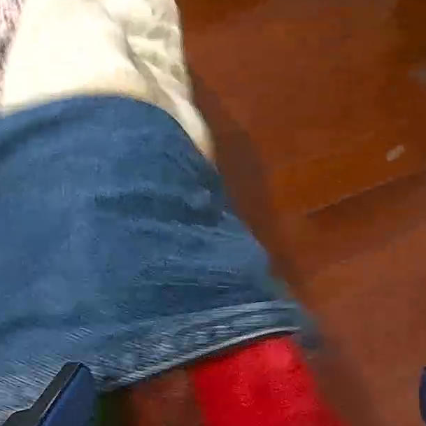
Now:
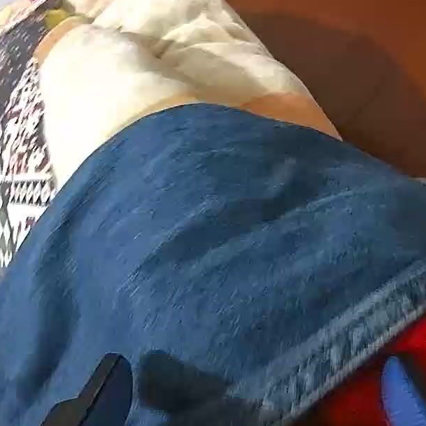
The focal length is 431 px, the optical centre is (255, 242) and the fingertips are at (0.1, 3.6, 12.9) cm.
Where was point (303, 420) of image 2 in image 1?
[170, 372]
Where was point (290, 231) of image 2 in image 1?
[198, 237]
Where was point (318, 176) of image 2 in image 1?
[219, 213]
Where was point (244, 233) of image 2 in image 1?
[165, 221]
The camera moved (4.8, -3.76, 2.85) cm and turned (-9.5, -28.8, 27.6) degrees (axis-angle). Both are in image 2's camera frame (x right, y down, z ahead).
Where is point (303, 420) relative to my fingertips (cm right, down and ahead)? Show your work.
Same point in image 1: (170, 372)
Lens distortion: large, but it mostly cancels out here
Without the rotation = (170, 372) rotated by (9.5, 28.8, -27.6) degrees = (439, 275)
Shift in y = 275 - 420 = -145 px
Pixels from centre = 275 - 242 = 33 px
Depth = (focal length × move down - pixels from centre × move ahead) / shift = (431 × (-3.76) - 33 × 2.85) / (-145) = (-1620.56 - 94.05) / (-145) = -1714.61 / (-145) = 11.8 cm
Right of the camera ≈ 1.4 cm
Down from the camera ≈ 5.2 cm
From the fingertips = (right, down, depth) - fingertips = (1.4, 5.2, 11.8) - (0.1, 3.6, 12.9) = (1.3, 1.6, -1.1) cm
Between the fingers? maybe
